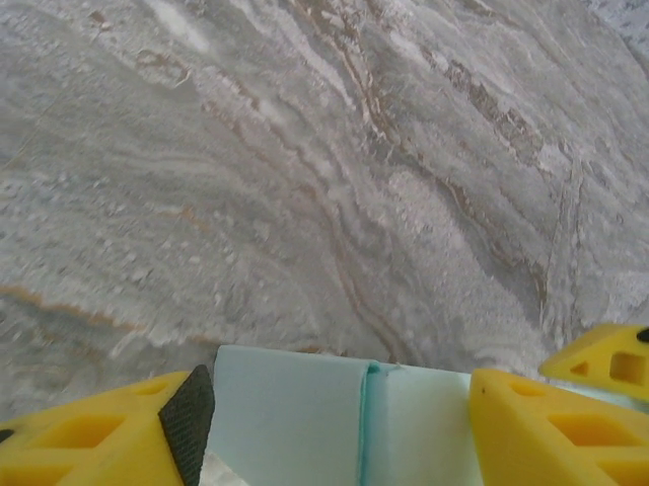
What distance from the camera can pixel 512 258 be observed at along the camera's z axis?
291 mm

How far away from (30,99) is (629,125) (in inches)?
22.72

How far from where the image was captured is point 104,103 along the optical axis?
162 mm

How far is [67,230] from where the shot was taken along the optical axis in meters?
0.146

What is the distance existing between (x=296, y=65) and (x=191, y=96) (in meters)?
0.066

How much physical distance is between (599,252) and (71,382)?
41.3 centimetres

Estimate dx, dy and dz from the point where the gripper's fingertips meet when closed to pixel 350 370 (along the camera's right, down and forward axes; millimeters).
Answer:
(4, -5, 2)

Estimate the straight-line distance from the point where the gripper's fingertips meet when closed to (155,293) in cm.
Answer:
9.8

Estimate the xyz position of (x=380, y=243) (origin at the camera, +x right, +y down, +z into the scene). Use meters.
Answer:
(0.029, 0.000, 0.226)

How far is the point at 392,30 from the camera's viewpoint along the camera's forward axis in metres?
0.268

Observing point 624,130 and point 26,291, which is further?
point 624,130

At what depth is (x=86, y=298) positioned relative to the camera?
14.5cm

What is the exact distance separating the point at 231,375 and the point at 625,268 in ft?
1.341

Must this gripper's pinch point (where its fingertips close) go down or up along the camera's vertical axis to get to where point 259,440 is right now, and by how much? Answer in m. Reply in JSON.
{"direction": "down", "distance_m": 0.024}

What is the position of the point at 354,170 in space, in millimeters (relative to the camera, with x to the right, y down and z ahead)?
(14, -41, 226)

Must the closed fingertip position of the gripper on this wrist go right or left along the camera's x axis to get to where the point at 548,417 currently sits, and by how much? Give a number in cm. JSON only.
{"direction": "right", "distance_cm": 3.6}

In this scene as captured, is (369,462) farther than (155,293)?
No

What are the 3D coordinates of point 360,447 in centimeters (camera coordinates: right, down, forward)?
(0.7, 4.4, 8.6)

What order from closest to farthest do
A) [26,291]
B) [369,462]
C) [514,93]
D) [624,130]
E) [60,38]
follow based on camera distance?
1. [369,462]
2. [26,291]
3. [60,38]
4. [514,93]
5. [624,130]

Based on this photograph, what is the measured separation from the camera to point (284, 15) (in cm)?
22.0

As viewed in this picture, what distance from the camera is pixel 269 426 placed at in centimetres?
11.6

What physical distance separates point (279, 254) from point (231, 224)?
1.05 inches

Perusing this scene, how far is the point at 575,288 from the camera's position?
13.04 inches

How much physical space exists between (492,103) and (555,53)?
0.150m

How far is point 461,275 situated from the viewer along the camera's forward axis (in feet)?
0.846

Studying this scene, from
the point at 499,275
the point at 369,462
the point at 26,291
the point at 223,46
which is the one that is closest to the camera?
the point at 369,462

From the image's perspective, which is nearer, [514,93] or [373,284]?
[373,284]
